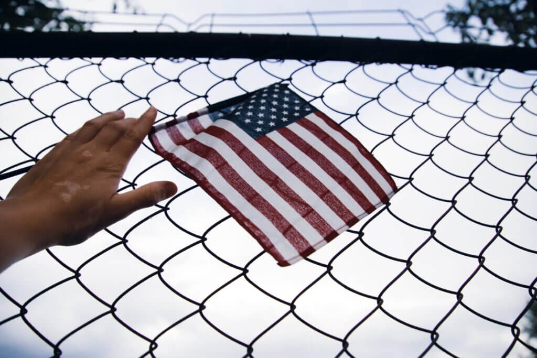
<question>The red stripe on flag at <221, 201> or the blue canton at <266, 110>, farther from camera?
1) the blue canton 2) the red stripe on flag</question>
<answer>1)</answer>
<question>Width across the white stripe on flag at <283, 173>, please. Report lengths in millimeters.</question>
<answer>12 mm</answer>
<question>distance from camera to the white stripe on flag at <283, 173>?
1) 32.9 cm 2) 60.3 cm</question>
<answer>2)</answer>
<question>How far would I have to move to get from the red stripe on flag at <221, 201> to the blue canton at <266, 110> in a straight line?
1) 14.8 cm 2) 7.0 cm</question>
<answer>1)</answer>
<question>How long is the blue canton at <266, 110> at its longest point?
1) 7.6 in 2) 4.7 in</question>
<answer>2)</answer>
